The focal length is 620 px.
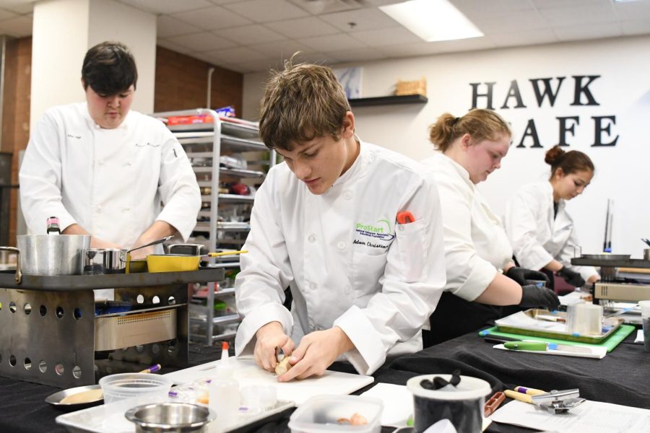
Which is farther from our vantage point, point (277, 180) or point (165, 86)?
point (165, 86)

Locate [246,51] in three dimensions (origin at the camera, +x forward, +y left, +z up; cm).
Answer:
(698, 88, 186)

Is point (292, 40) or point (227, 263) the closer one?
point (227, 263)

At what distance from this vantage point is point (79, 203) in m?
2.46

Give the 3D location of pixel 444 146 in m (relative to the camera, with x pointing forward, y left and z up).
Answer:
(2.69, -0.52, 0.31)

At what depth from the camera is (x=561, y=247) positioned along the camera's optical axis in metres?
4.71

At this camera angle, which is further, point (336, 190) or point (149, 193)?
point (149, 193)

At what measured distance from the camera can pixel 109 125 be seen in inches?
99.7

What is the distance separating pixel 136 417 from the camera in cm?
91

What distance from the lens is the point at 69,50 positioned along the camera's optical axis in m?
5.23

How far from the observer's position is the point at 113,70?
228cm

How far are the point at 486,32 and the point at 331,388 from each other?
17.7ft

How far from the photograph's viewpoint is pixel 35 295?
141 centimetres

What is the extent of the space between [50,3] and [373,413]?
5454mm

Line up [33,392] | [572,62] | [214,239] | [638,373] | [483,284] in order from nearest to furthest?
[33,392] → [638,373] → [483,284] → [214,239] → [572,62]

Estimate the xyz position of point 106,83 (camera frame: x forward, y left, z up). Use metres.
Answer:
(2.30, 0.81, 0.50)

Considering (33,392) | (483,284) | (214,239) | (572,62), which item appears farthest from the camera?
(572,62)

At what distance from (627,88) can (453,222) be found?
4630 millimetres

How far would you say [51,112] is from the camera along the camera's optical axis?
2.44 m

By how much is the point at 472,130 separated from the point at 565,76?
4.27 meters

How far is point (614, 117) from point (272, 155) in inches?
134

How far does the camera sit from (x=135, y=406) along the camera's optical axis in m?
1.03

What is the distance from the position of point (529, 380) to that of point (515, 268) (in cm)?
131
